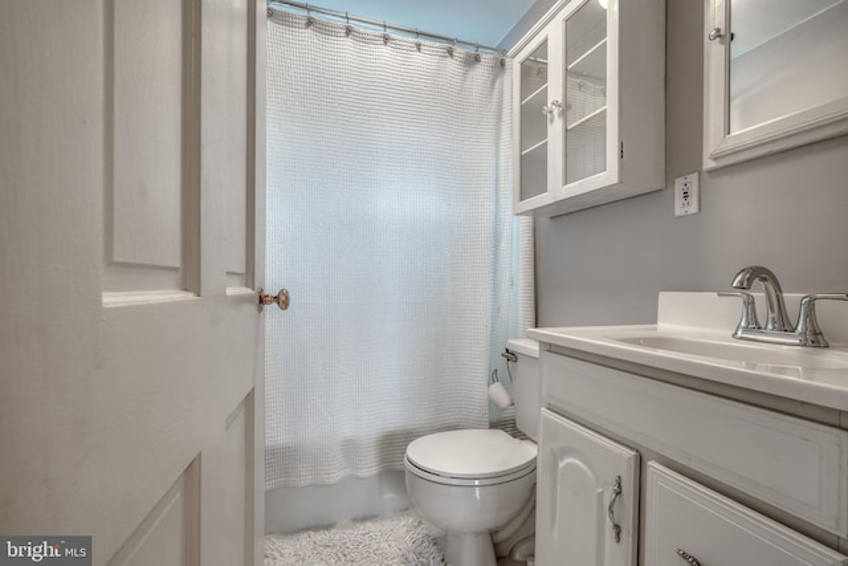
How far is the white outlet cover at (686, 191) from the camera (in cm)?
101.5
